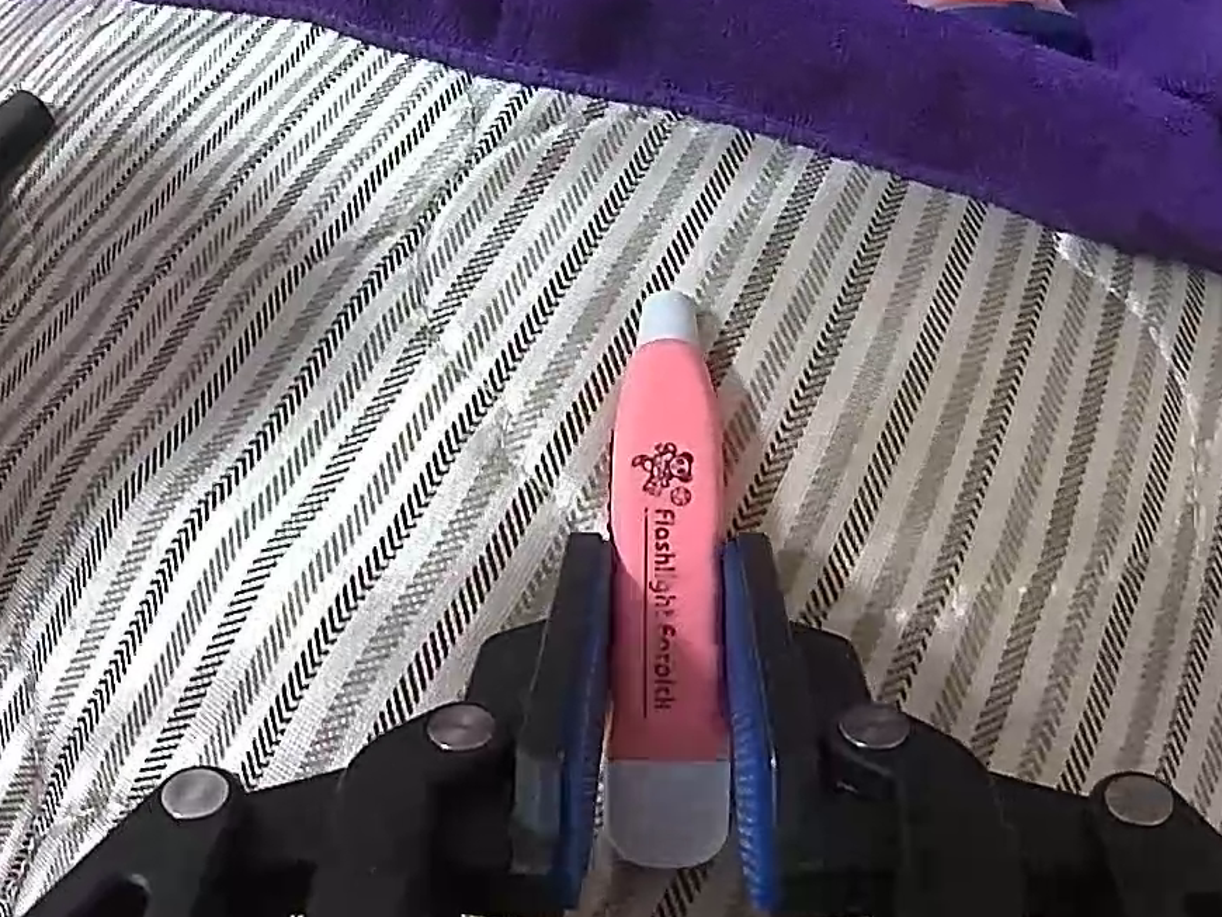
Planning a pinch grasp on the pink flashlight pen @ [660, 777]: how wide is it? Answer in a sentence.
The width of the pink flashlight pen @ [660, 777] is 1.4 centimeters.
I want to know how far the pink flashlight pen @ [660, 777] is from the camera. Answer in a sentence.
From where the picture was taken, the pink flashlight pen @ [660, 777] is about 10.1 centimeters away.
